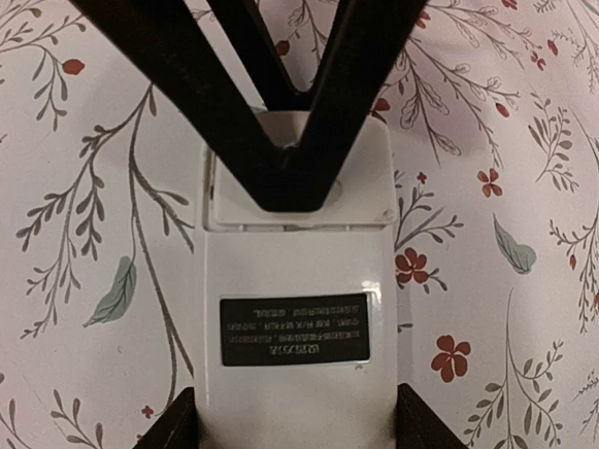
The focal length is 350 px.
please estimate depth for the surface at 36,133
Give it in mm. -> around 104 mm
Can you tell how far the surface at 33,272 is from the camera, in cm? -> around 9.5 cm
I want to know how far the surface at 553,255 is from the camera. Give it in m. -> around 0.123 m
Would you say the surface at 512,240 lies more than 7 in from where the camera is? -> no
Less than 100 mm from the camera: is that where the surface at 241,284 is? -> yes
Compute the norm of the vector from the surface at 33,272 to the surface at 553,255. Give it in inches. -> around 7.9 in
